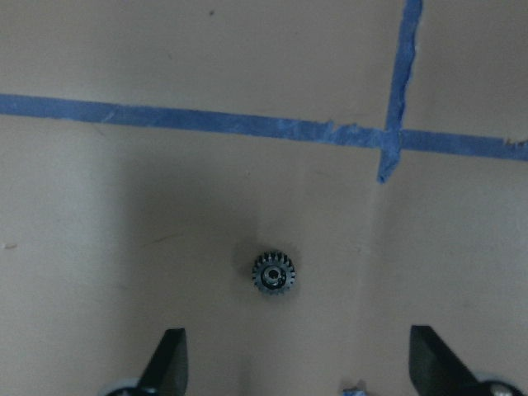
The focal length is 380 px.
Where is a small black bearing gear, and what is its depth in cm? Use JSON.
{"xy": [274, 271], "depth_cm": 19.5}
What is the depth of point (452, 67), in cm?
18.1
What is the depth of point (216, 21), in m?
0.178
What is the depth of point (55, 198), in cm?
19.5
